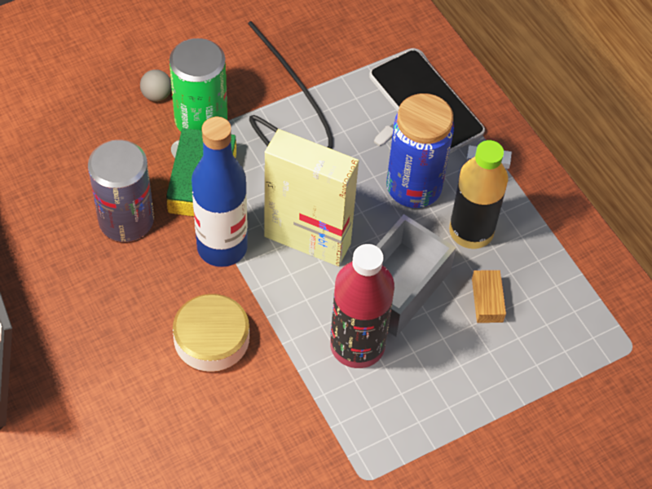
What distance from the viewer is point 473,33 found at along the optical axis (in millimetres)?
2928

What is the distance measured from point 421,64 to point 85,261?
50.4cm

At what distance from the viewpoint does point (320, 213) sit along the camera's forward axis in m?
1.563

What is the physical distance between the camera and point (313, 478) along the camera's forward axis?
59.03 inches

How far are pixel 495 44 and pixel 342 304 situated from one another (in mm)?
1561

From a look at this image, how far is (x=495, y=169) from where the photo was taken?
155.0 cm

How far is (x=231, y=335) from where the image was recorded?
5.080ft

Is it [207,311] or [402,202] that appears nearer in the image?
[207,311]

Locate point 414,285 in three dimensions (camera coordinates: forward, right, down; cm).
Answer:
(162.8, 10.3, 4.8)

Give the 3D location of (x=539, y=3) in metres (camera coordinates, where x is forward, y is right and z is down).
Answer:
(2.979, 0.457, -0.515)

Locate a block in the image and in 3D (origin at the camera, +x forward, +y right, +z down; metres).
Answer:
[488, 296], at (1.605, 0.187, 0.060)

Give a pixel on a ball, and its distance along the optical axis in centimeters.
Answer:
[156,85], 172.9 centimeters

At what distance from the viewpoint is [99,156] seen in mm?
1564

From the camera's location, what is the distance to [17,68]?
1.780m

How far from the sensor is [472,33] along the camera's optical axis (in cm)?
292.8

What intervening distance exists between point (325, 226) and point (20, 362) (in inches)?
14.74

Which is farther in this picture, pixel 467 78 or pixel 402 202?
pixel 467 78

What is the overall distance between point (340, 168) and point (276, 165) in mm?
72

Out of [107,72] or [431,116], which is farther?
[107,72]
